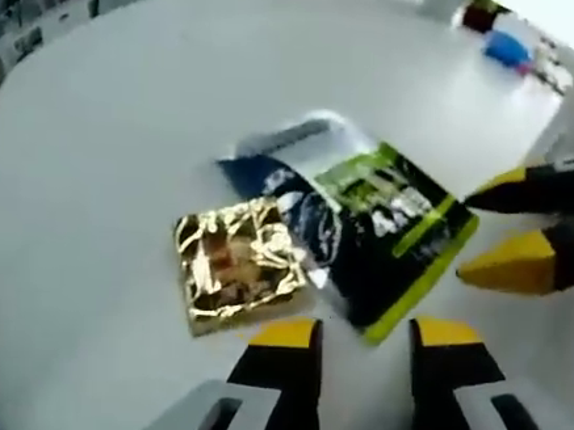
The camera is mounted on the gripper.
How far into the scene is the surface at column 235, row 38, counting from the camera? Around 33.0 cm.
So how far away from us is the surface at column 528, row 365 in this picture? Around 10.2 cm.
If you measured from the camera, would the surface at column 410, row 71 or the surface at column 193, row 15 be closer? The surface at column 410, row 71.
